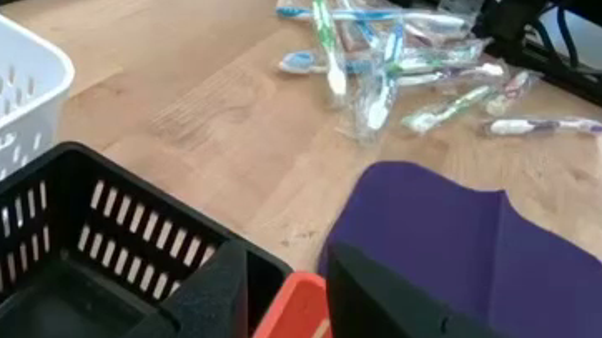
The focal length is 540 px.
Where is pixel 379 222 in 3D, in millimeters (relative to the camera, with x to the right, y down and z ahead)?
(48, 33, 345)

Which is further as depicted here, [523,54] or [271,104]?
[523,54]

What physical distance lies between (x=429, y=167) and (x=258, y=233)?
0.176 m

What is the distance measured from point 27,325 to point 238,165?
164mm

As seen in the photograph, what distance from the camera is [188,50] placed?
429 mm

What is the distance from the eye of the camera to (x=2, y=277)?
7.85 inches

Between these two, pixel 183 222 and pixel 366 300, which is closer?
pixel 366 300

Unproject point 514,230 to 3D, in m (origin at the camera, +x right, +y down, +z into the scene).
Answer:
(0.145, 0.042, 0.391)

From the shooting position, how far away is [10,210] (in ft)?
0.622

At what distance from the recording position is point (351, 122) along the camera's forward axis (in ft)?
1.424

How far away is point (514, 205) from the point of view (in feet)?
1.391

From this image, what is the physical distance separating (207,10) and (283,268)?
1.164 ft

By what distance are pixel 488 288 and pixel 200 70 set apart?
0.250 m

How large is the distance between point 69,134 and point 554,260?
0.326 meters

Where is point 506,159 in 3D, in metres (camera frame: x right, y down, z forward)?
(0.172, -0.009, 0.481)

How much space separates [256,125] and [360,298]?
0.991 ft

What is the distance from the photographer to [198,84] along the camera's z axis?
39.4 centimetres

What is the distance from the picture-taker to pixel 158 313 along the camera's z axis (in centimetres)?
7.2

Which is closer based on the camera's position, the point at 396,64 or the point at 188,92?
the point at 188,92

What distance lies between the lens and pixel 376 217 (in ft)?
1.141

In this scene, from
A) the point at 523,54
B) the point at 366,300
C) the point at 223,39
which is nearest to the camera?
the point at 366,300

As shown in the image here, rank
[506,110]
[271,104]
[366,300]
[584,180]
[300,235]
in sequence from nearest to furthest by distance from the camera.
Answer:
[366,300]
[300,235]
[271,104]
[584,180]
[506,110]

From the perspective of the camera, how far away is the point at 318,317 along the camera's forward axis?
0.206 meters
